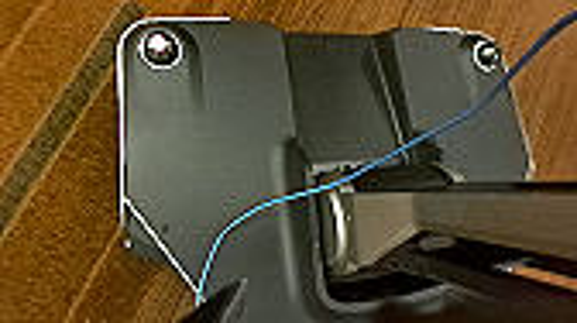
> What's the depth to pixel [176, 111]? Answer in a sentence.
Its depth is about 16.2 inches.
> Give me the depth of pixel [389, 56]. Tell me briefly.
Estimated at 20.8 inches.
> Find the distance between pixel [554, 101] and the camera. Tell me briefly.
Estimated at 39.5 inches.
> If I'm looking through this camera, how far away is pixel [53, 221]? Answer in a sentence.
I'd estimate 24.1 inches.
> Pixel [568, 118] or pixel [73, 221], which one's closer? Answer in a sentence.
Pretty sure it's pixel [73, 221].
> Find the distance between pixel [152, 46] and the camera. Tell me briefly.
Approximately 16.3 inches.
